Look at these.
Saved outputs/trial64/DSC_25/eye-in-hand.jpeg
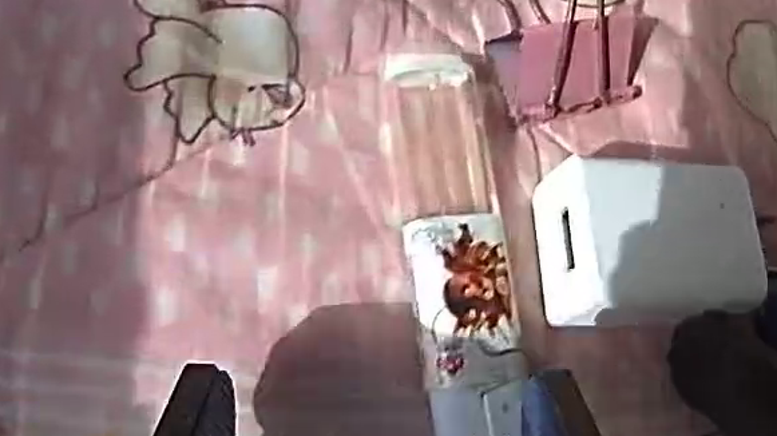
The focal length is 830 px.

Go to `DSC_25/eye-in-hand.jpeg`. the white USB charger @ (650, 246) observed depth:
14.8cm.
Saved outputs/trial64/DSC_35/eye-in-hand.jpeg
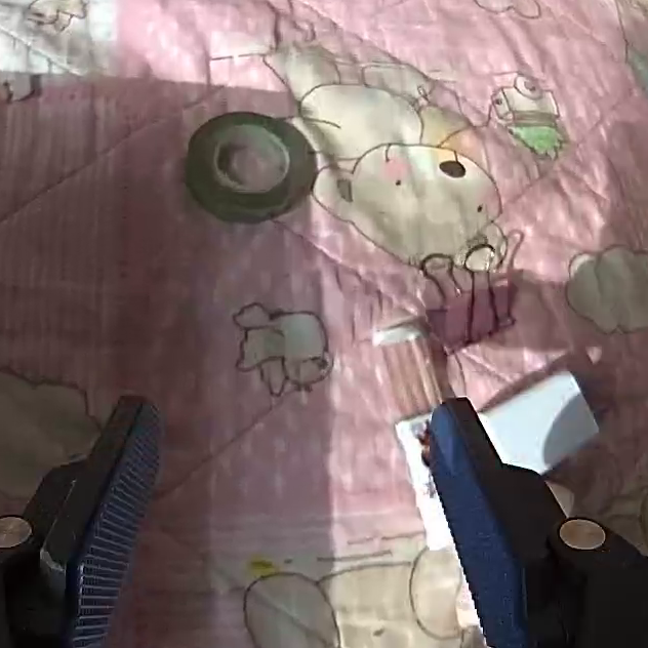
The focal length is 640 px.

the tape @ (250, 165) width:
5.4cm.
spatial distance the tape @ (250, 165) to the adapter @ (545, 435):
15.5cm.
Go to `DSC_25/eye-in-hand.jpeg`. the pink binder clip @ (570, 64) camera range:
17.2cm.
